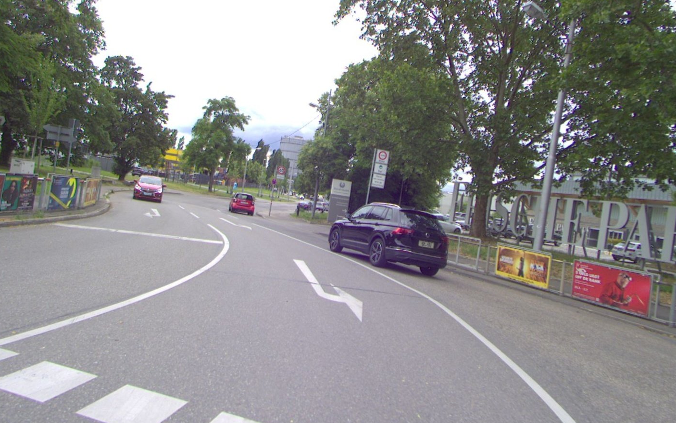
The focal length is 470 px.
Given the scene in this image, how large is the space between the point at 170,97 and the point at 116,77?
5.44 m

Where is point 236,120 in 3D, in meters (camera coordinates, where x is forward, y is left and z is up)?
(62.47, 13.64, 11.78)

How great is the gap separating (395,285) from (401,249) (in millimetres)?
1967

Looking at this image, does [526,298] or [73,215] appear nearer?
[526,298]

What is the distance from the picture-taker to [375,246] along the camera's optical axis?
12488 millimetres

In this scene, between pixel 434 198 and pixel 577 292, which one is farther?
pixel 434 198

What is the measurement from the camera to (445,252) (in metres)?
11.9

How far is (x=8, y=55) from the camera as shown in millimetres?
12704

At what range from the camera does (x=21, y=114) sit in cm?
2614

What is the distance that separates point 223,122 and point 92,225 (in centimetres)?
5291

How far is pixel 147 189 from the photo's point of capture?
89.0 feet

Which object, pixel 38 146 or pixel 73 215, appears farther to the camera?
pixel 38 146

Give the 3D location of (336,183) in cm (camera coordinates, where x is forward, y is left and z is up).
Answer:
(3528, 17, 203)

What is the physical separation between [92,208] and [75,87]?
25.6 m

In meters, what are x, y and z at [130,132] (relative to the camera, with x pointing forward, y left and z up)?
(45.18, 20.45, 7.47)

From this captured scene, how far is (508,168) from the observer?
26.4 meters

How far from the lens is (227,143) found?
65164mm

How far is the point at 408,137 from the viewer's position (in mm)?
25210

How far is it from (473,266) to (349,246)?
5.75 metres

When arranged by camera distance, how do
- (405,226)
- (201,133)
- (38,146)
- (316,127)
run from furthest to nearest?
1. (201,133)
2. (316,127)
3. (38,146)
4. (405,226)

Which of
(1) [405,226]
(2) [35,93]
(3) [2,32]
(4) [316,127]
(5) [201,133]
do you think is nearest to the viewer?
(1) [405,226]

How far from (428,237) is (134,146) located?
38.1 m

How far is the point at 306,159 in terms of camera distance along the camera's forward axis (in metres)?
35.8
